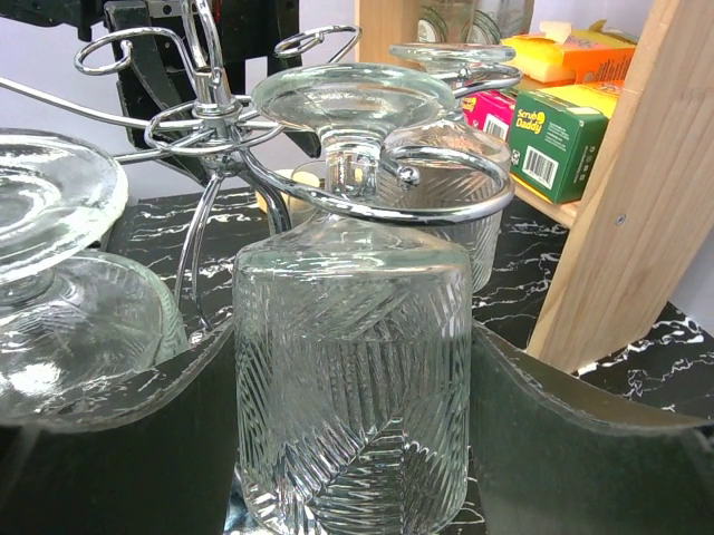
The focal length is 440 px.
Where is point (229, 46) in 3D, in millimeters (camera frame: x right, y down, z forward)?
(-99, -170, 326)

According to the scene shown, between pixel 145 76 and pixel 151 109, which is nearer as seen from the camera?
pixel 145 76

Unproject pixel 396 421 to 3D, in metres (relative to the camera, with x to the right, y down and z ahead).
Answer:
(0.008, 0.036, 0.104)

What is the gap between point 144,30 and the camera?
0.264 metres

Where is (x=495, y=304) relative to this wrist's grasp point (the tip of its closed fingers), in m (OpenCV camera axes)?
(0.176, 0.023, 0.416)

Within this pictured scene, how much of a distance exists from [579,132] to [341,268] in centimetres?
27.1

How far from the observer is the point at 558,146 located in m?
0.319

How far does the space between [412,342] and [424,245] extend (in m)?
0.025

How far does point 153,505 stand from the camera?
0.247 ft

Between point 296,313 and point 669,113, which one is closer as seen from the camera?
point 296,313

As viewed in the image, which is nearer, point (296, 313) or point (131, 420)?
point (131, 420)

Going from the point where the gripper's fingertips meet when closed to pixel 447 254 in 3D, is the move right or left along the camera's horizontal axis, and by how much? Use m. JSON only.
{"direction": "right", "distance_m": 0.023}

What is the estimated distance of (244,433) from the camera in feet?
0.381

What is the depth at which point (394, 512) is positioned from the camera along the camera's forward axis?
0.109 meters

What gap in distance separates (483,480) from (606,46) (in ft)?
1.365

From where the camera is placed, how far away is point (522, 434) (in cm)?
8.9

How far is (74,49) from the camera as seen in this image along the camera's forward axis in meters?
0.649

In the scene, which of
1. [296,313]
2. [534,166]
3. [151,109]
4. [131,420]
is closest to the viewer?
[131,420]

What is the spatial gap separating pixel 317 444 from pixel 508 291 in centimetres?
52.5

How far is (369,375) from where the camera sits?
10.1cm

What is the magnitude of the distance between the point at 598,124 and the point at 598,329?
0.229 m

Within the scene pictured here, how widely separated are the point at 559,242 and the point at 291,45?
1.685ft

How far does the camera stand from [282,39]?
1.069 feet

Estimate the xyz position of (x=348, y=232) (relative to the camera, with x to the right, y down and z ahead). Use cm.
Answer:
(-0.3, -1.0, 11.1)

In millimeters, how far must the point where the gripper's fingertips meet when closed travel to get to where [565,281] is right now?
270

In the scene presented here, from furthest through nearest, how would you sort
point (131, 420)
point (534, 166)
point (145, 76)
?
point (534, 166) → point (145, 76) → point (131, 420)

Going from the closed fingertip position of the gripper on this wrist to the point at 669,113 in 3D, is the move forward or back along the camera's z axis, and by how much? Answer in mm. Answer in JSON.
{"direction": "forward", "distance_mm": 136}
